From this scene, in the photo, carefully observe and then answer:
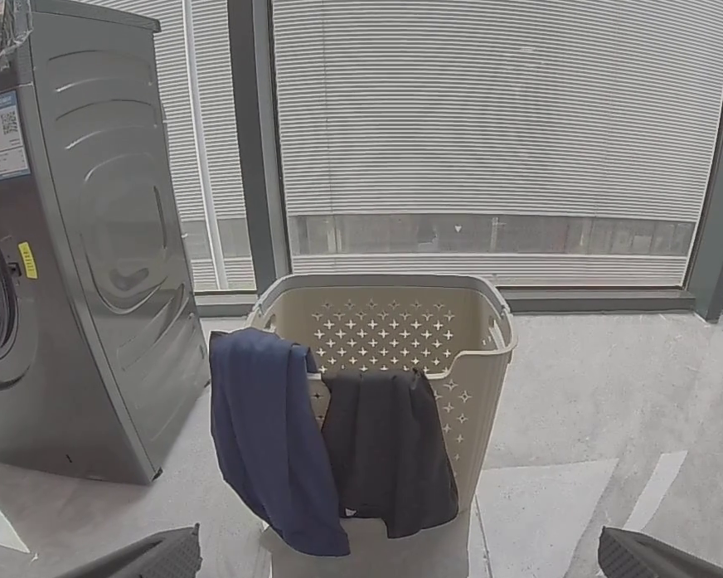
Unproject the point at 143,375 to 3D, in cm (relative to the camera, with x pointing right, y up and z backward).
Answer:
(-41.1, -15.8, -75.5)

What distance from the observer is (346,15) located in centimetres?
108.0

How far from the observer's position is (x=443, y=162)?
125.3cm

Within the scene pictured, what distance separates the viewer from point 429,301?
765mm

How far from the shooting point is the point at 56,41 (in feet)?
1.599

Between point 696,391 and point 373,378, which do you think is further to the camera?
point 696,391

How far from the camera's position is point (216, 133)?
3.964 feet

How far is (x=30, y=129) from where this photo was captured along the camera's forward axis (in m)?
0.467

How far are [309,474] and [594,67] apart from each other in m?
1.311

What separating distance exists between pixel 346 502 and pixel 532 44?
4.080 ft

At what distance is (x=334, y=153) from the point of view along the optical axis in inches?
49.26

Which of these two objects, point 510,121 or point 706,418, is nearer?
point 706,418

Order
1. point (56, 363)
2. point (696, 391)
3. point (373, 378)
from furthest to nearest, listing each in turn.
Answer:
point (696, 391), point (56, 363), point (373, 378)

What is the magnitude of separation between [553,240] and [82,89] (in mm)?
1326

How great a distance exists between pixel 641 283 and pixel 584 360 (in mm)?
555

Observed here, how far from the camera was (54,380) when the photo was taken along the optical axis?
2.083ft

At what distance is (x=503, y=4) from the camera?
1045 millimetres

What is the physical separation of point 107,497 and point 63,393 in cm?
24.4

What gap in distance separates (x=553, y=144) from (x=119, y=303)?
121.7 centimetres

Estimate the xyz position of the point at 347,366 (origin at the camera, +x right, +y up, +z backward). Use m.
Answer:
(-0.027, -0.151, -0.831)

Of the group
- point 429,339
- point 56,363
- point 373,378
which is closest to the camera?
point 373,378

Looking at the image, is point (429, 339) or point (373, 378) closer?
point (373, 378)

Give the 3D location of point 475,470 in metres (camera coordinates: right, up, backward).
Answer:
(0.181, -0.291, -0.639)
